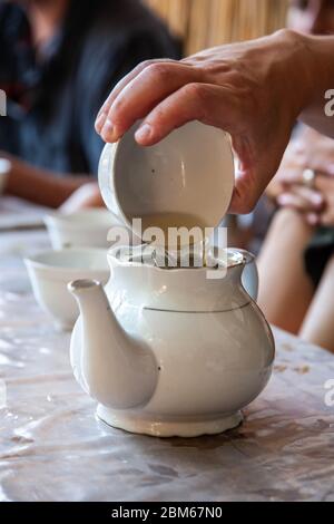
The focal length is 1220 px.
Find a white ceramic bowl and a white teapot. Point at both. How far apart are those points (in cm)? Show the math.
White ceramic bowl: pixel (169, 175), depth ~ 89.2 cm
White teapot: pixel (169, 348), depth ~ 80.7 cm
Gap across the image ~ 12.0 cm
Depth gap = 89.2 - 80.7 = 8.5 cm
Straight-line distance = sqrt(gap across the image**2 + depth gap**2) = sqrt(12.0**2 + 8.5**2) = 14.7 cm
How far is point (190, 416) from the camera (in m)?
0.821
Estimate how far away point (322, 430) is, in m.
0.845
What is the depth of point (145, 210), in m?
0.878
